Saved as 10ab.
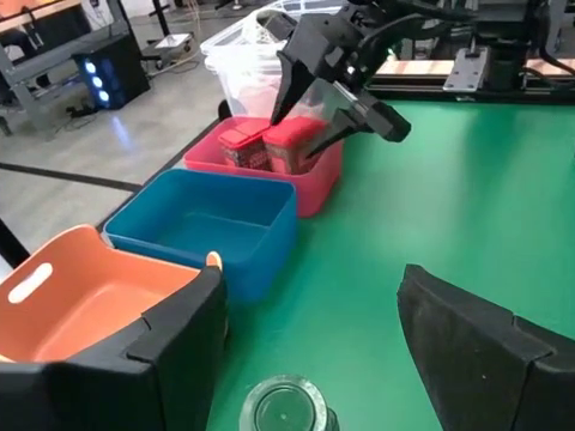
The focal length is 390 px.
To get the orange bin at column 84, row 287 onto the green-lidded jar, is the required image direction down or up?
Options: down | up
down

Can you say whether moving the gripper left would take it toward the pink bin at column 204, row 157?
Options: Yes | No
Yes

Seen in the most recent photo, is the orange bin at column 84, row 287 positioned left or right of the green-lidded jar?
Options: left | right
left

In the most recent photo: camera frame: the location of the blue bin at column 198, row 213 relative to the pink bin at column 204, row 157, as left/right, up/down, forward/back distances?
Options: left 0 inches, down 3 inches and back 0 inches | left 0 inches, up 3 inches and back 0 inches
left 0 inches, down 3 inches and back 0 inches

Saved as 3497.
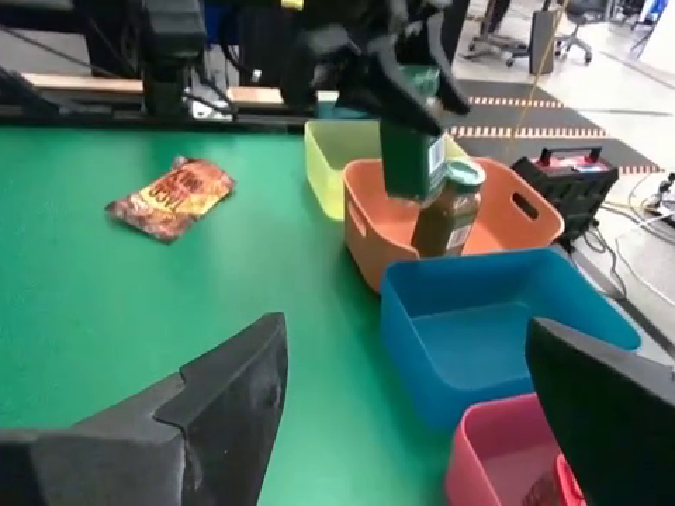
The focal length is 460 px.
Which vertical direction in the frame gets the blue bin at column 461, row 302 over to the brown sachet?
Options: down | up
up

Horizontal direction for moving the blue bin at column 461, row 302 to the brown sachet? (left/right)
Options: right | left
left

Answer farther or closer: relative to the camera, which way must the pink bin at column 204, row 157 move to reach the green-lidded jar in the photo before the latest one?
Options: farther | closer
closer

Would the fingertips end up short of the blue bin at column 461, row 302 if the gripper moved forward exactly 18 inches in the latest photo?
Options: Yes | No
No

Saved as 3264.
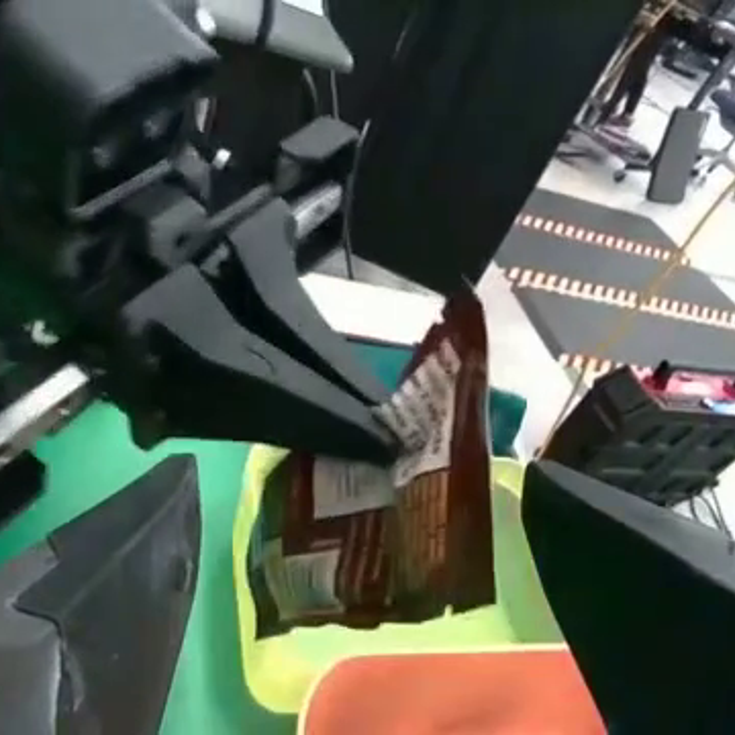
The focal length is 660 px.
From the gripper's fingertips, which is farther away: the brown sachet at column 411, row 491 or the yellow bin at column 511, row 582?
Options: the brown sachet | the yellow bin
the yellow bin

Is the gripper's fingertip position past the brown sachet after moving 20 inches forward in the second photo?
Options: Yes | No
Yes

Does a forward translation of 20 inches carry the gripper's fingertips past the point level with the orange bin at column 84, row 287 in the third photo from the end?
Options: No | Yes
Yes

